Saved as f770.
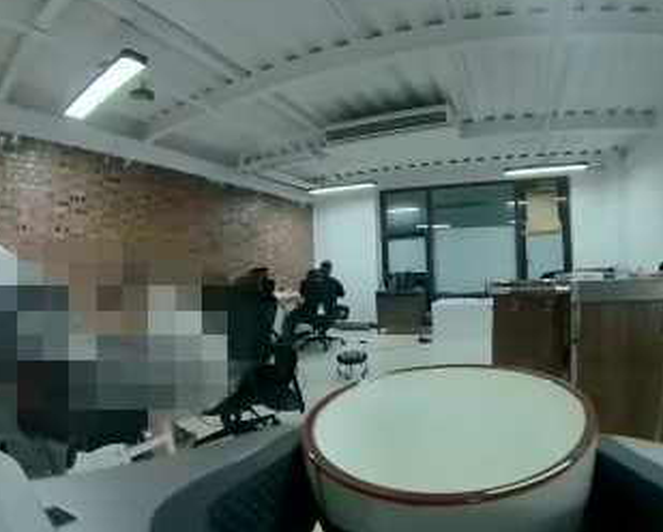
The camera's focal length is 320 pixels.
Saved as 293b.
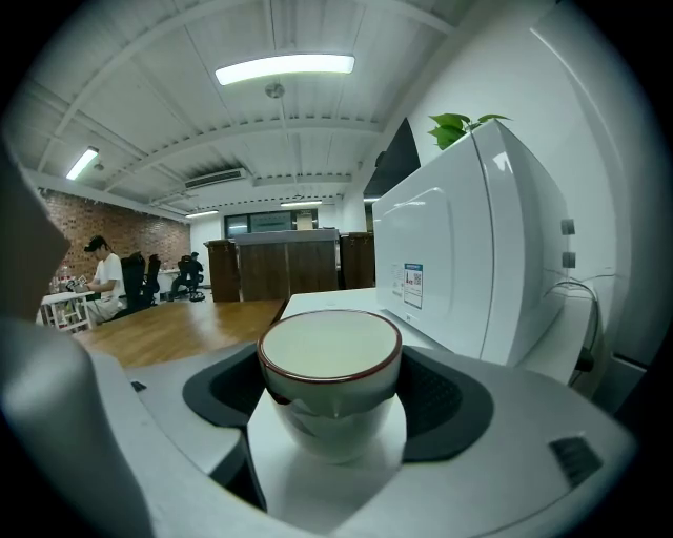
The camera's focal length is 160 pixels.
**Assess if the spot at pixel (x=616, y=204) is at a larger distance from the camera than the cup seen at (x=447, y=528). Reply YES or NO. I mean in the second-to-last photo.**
YES

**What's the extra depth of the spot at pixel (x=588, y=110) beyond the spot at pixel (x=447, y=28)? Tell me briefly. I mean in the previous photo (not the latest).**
Close to 0.75 metres.

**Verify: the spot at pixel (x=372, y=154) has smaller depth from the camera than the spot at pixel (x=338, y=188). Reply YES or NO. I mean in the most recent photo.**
YES

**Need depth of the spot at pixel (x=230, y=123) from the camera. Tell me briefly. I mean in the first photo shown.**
Roughly 3.78 metres.

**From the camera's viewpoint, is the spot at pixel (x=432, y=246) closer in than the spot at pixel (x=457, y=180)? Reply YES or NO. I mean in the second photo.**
NO

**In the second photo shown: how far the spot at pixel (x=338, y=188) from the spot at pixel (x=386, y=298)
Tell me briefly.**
That's roughly 4.49 metres.

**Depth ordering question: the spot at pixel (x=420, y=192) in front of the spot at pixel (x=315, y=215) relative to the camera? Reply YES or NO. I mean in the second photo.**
YES

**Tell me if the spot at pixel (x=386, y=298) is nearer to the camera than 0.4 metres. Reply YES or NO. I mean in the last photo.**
YES

